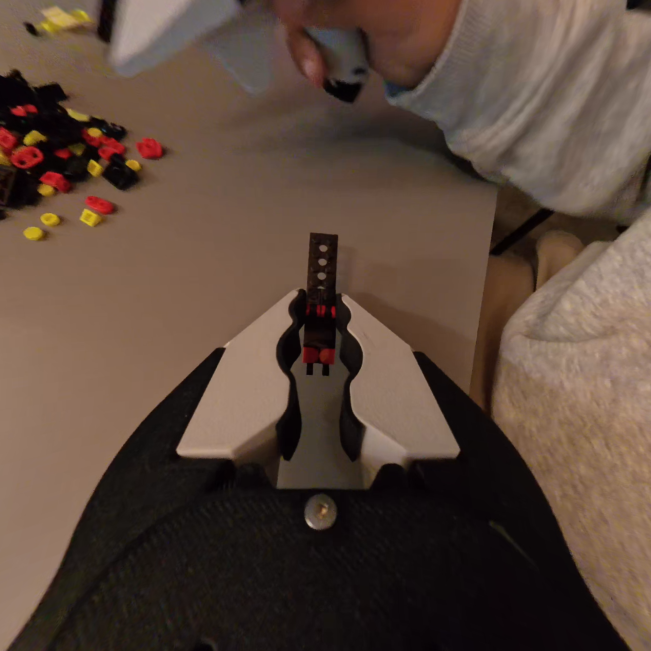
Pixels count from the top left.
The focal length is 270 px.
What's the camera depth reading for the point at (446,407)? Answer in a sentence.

The point at (446,407) lies at roughly 7.5 cm from the camera.

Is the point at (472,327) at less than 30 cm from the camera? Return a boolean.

true

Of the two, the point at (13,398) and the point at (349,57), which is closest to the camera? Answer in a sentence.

Between the point at (13,398) and the point at (349,57), the one more in the foreground is the point at (13,398).

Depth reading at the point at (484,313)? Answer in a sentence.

Relative to the camera, the point at (484,313) sits at a depth of 20.8 cm.

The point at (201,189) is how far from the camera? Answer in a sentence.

Looking through the camera, the point at (201,189) is about 19.5 cm away.

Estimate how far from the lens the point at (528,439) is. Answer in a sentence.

Looking through the camera, the point at (528,439) is about 15.8 cm away.

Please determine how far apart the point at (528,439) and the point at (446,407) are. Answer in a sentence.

The point at (528,439) and the point at (446,407) are 12.5 cm apart.

